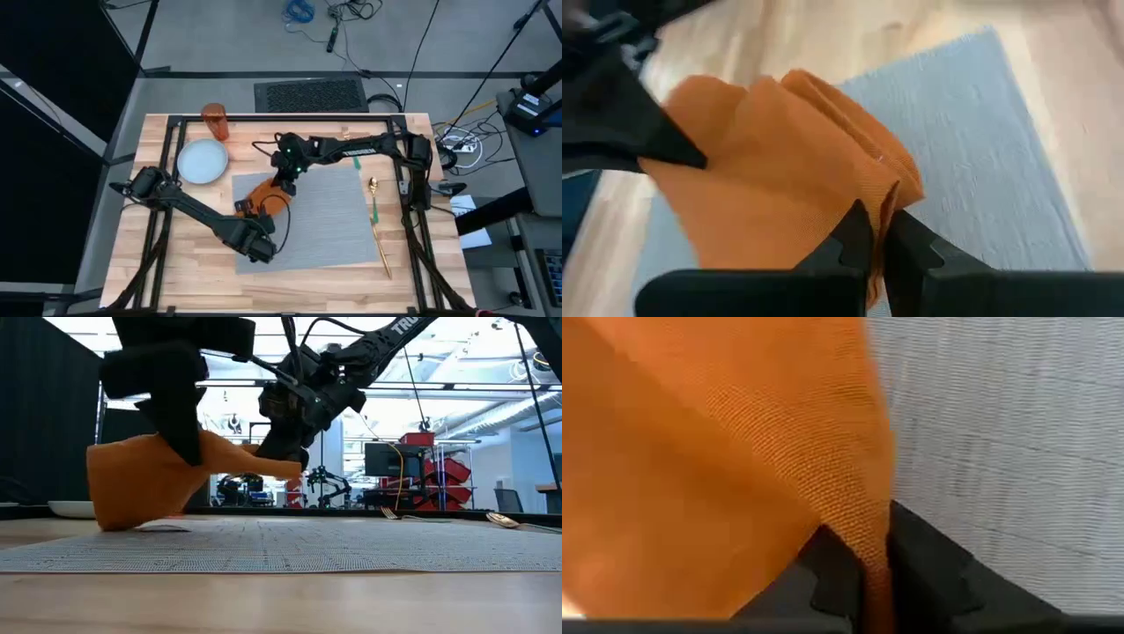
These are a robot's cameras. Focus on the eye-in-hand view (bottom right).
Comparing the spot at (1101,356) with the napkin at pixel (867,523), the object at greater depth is the spot at (1101,356).
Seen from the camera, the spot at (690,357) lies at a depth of 107 mm.
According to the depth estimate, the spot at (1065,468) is 157 mm from the camera.
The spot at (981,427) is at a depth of 164 mm.
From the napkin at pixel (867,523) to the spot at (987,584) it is 28 mm.
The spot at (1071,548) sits 159 mm from the camera.
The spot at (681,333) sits 108 mm from the camera.
